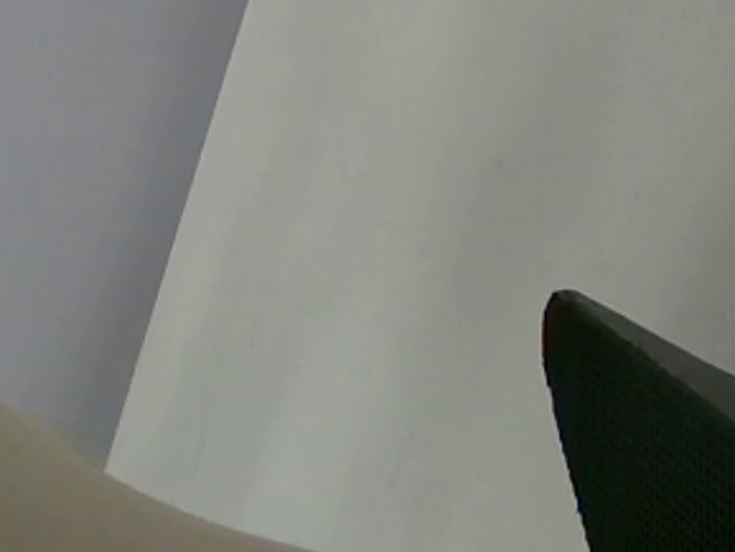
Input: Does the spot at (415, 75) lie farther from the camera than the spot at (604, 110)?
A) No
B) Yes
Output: B
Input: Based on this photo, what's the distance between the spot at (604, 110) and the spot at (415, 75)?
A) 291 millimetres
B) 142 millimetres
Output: B
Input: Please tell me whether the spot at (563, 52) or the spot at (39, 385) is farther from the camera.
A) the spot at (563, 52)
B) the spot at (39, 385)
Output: B
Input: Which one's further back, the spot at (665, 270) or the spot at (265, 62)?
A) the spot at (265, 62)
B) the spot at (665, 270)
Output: A
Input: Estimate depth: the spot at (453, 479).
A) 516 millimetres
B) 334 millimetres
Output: A
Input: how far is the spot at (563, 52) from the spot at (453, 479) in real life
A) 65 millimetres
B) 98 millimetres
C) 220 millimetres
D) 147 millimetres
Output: C
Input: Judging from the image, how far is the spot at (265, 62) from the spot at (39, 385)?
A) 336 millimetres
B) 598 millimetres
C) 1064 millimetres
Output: A
